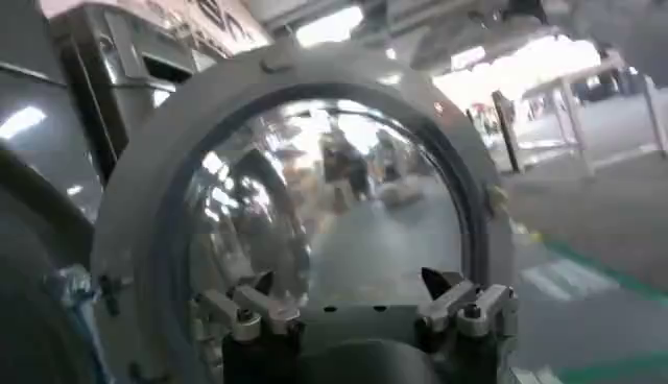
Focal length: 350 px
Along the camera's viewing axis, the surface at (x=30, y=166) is 342 millimetres out.
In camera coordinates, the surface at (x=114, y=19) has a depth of 504 millimetres.
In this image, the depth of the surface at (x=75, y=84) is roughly 458 millimetres.
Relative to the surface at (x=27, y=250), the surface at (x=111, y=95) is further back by 133 millimetres.
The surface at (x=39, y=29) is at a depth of 409 millimetres.
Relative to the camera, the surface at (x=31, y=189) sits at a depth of 342 millimetres.
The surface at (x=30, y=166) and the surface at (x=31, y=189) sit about 23 millimetres from each other.
